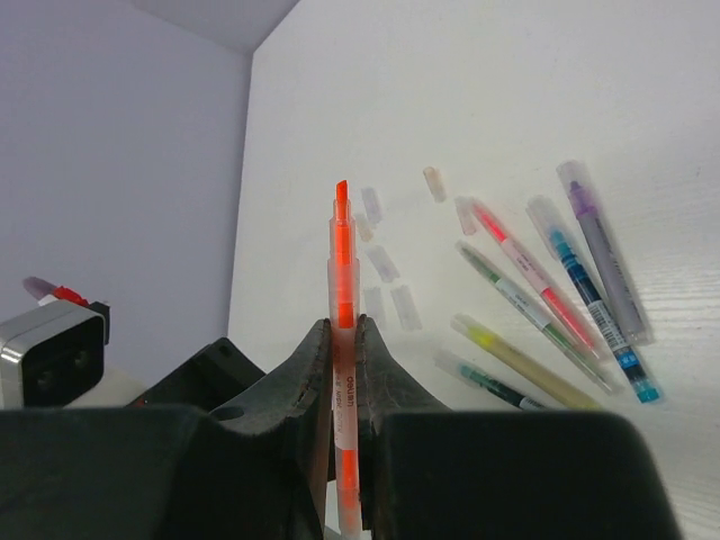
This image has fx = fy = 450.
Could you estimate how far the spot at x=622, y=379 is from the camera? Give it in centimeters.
24.5 centimeters
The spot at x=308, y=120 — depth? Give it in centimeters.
59.4 centimeters
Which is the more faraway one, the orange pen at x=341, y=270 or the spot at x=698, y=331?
the spot at x=698, y=331
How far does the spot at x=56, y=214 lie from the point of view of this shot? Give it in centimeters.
61.8 centimeters
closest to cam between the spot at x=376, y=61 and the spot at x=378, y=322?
the spot at x=378, y=322
